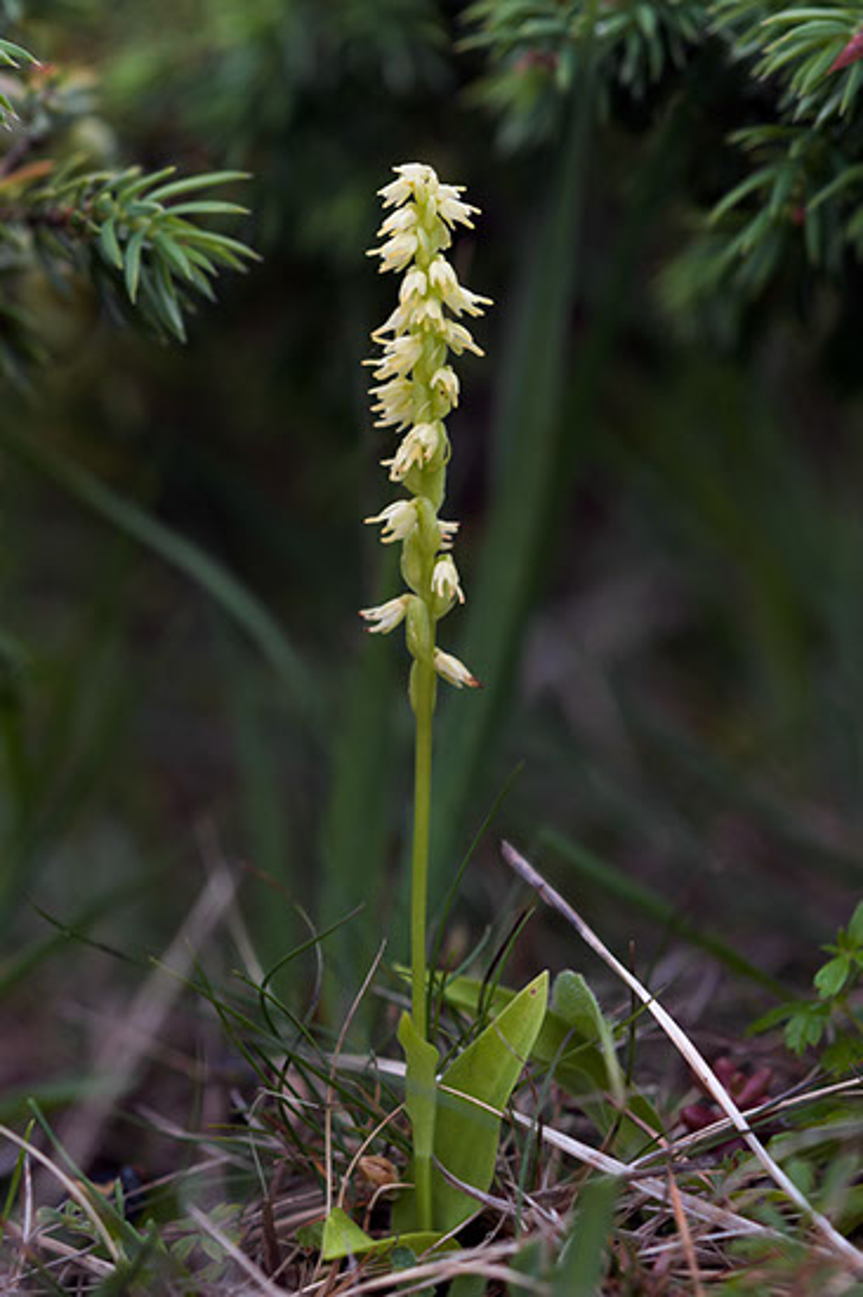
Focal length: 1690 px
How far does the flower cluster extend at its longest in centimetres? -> 6.3 centimetres
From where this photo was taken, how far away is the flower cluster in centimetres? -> 21.5 centimetres
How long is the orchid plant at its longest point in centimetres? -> 13.7 centimetres
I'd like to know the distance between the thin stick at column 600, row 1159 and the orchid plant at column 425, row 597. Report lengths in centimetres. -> 7.8 centimetres
